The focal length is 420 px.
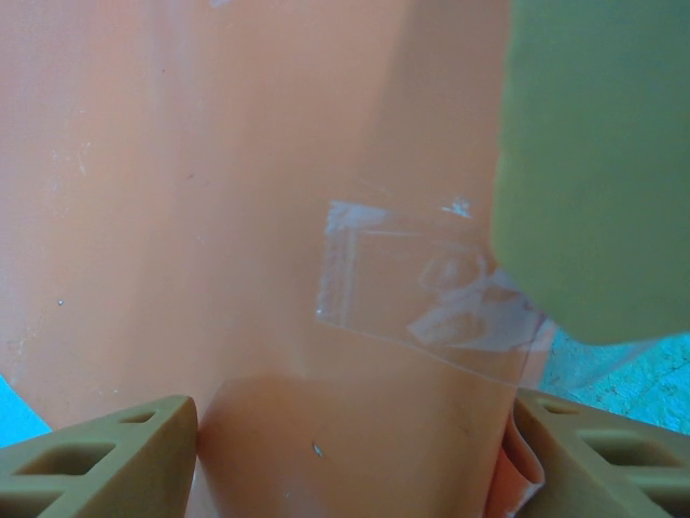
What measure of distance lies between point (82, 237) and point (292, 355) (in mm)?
83

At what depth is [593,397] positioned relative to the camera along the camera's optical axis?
114mm

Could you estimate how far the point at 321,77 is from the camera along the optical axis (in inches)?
3.46

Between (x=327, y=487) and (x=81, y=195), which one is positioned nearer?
(x=327, y=487)

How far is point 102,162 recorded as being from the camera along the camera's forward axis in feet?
0.407

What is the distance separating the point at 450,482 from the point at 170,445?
0.171ft

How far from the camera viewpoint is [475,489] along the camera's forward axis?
71 mm

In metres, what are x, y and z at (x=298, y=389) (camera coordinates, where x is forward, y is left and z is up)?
(0.081, 0.008, -0.025)

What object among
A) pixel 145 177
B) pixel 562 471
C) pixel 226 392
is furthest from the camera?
pixel 145 177

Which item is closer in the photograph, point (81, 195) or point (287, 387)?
point (287, 387)

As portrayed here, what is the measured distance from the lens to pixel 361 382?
0.248 feet

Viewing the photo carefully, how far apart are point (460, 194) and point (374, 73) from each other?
0.100ft

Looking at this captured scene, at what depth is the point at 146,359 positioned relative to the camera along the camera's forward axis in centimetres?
10.5

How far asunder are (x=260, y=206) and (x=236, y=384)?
0.038m

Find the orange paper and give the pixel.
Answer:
[270,162]

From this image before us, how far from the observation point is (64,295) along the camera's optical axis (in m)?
0.125

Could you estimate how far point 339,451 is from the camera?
0.251 feet

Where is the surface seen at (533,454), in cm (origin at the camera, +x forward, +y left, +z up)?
(7.4, -3.4, -3.5)
